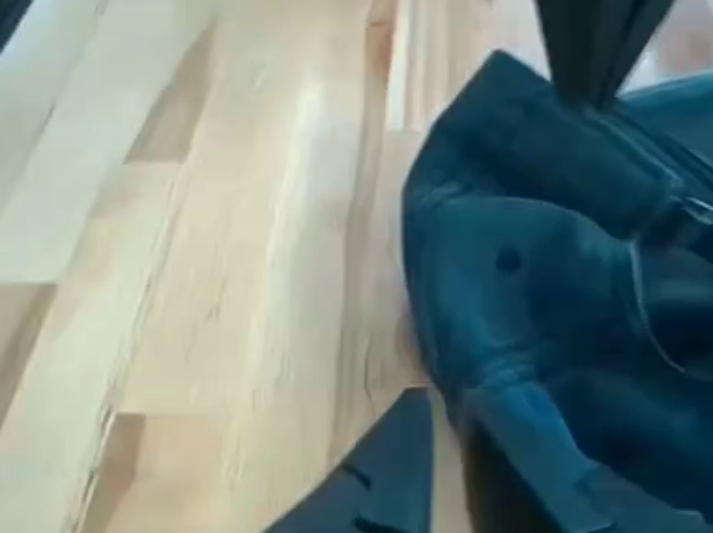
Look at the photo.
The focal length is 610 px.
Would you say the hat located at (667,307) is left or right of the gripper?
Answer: Right
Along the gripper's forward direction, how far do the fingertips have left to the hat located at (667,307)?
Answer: Approximately 94mm
